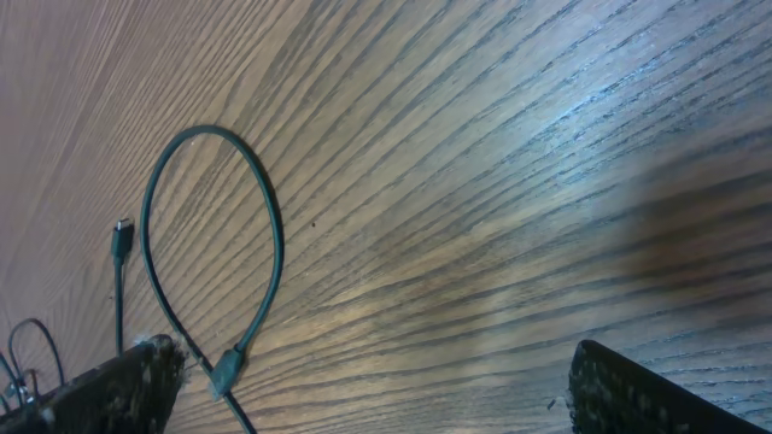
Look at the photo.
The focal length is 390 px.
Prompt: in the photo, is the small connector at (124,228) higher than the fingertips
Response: yep

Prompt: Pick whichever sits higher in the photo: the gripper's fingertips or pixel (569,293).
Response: pixel (569,293)

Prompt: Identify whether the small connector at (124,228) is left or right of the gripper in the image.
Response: left

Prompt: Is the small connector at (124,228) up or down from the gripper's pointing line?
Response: down

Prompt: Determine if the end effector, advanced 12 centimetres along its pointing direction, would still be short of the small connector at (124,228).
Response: yep

